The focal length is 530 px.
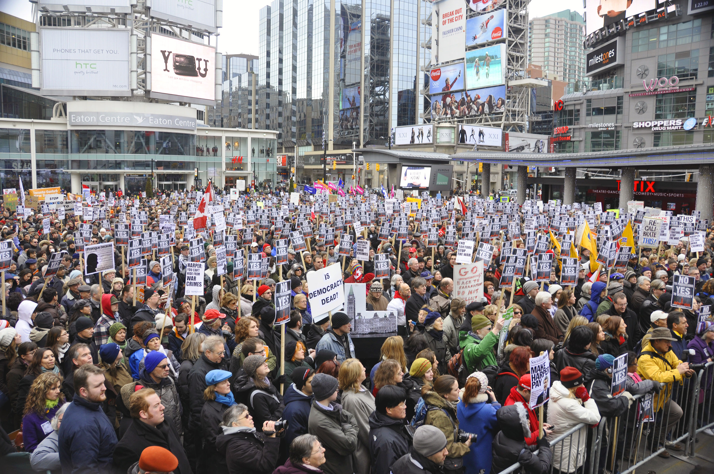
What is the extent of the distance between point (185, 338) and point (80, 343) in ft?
4.30

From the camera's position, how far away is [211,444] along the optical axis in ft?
15.9

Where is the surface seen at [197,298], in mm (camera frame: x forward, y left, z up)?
(10742, 3227, -1237)

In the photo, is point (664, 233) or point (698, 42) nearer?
point (664, 233)

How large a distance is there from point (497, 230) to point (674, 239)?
5.31m

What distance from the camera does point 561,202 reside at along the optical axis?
48.5 meters

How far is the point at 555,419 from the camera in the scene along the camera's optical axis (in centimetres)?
500

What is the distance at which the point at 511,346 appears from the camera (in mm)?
5918

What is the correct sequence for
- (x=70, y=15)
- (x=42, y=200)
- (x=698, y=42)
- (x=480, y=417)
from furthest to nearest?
(x=70, y=15) > (x=698, y=42) > (x=42, y=200) > (x=480, y=417)

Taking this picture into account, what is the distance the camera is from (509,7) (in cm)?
7000

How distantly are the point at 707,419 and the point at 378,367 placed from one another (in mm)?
4808

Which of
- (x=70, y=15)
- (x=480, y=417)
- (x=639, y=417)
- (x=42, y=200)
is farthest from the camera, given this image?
(x=70, y=15)

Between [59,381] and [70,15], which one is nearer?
[59,381]

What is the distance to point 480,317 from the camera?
6.66 m

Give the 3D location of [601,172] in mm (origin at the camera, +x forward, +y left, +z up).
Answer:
(56062, -25852, 6852)

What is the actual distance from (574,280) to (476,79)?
66145 millimetres

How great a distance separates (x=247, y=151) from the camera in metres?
76.5

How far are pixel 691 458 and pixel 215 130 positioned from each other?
7354 cm

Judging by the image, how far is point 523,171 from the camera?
48312 mm

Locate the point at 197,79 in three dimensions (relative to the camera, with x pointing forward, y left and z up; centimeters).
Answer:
(6081, 1824, 1807)

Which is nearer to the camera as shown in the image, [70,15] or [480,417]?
[480,417]

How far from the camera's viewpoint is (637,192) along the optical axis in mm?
44125

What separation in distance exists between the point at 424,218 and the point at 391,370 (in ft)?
53.2
